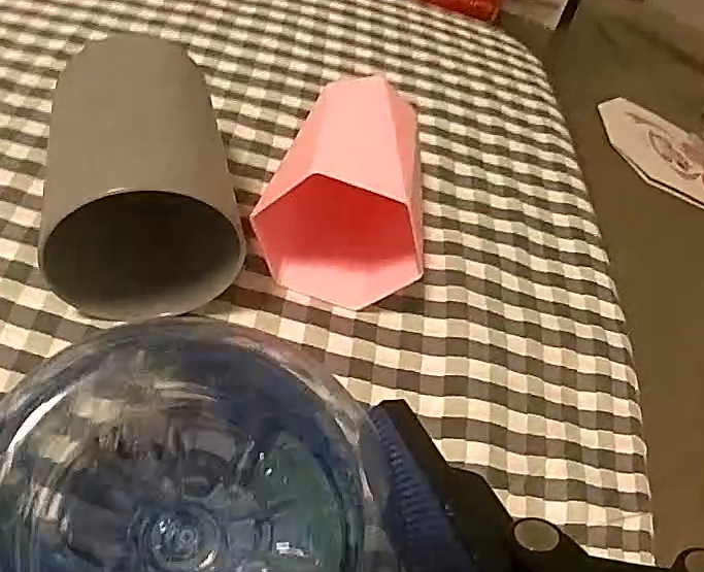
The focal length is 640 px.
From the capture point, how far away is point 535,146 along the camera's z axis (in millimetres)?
386

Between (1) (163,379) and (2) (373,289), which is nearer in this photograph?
(1) (163,379)

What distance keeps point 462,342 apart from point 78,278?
0.518 ft

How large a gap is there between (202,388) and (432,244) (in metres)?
0.224

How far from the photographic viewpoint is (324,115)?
0.263 m

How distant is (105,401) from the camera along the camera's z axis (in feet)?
0.284

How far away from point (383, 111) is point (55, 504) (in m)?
0.219

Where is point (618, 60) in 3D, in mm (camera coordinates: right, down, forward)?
(447, -339, 913)

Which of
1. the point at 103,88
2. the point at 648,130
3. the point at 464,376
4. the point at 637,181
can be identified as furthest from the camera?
the point at 648,130

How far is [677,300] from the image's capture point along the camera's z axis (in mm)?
685

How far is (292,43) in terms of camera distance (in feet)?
1.255

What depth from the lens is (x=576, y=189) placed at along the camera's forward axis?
14.55 inches

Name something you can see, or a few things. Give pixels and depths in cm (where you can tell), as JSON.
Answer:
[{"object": "table", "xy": [491, 369], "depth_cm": 26.4}, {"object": "grey cup", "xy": [135, 173], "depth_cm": 18.4}, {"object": "clear blue plastic bottle", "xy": [176, 534]}, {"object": "pink faceted cup", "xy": [346, 204]}]

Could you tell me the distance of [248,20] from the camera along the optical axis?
387mm

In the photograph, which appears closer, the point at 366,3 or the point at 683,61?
the point at 366,3

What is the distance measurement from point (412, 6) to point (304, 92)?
17.3 centimetres

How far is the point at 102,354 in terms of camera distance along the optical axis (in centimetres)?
9.1

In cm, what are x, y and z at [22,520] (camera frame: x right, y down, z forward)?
(-4.5, 3.5, 7.9)
